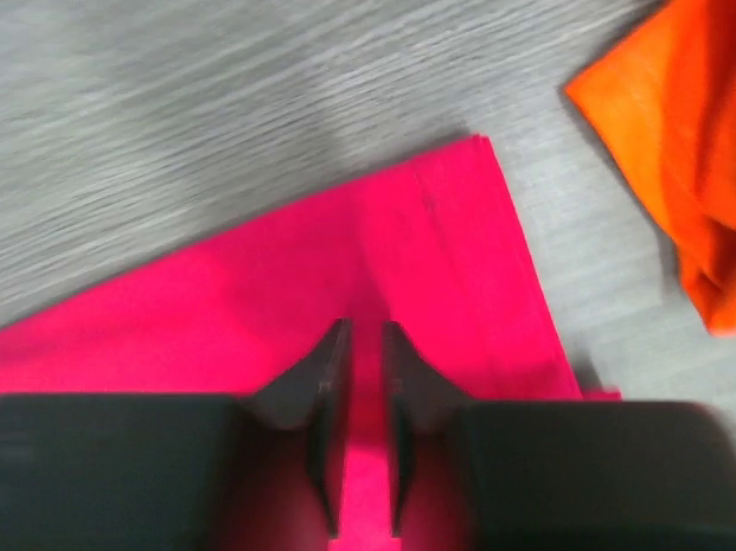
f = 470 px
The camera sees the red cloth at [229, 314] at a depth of 15.9 cm.
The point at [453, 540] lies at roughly 3.9 cm from the camera.
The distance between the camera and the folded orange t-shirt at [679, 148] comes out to 13.3 cm.
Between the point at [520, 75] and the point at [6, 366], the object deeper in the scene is the point at [6, 366].
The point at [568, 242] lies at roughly 15.3 cm from the camera.
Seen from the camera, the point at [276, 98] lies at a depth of 14.1 cm.
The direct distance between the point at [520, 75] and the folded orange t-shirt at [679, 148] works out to 5.1 cm.
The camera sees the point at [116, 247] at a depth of 15.8 cm.
